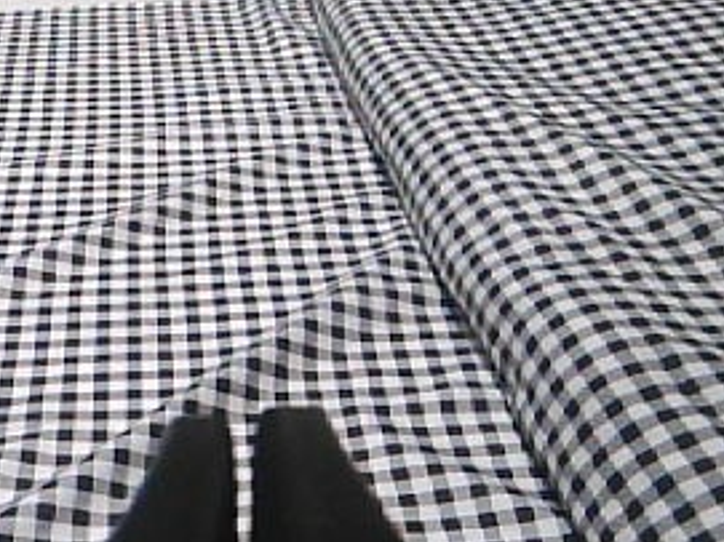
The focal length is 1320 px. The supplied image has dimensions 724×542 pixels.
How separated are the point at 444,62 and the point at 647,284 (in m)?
0.37

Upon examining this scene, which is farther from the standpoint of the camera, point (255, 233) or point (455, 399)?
point (255, 233)

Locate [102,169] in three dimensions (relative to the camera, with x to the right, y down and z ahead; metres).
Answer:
(-0.221, -0.086, 1.110)

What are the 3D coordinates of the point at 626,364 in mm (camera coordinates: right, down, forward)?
(145, 51, 752)

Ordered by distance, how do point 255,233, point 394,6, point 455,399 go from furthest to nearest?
1. point 394,6
2. point 255,233
3. point 455,399

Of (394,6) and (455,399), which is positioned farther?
(394,6)

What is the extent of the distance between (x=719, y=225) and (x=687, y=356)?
0.515 ft

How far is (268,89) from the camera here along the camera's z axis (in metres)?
1.25

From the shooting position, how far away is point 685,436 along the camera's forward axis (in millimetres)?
699

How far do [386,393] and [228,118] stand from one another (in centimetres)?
42.4

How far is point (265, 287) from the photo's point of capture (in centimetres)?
95.7

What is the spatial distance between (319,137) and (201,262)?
0.740 feet

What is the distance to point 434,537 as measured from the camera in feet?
2.47

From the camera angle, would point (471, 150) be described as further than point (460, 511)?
Yes

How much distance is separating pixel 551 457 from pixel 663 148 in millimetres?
324

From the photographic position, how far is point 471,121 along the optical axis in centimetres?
102.4

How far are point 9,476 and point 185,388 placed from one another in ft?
0.43

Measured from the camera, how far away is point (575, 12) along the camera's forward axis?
1.22 meters

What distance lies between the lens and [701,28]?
1.17 m

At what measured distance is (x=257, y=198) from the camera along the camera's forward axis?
1065 mm

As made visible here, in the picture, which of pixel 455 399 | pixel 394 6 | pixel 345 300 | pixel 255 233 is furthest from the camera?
pixel 394 6

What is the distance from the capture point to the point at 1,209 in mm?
1048

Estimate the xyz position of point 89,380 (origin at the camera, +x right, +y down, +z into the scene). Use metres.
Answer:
(-0.179, 0.072, 0.862)
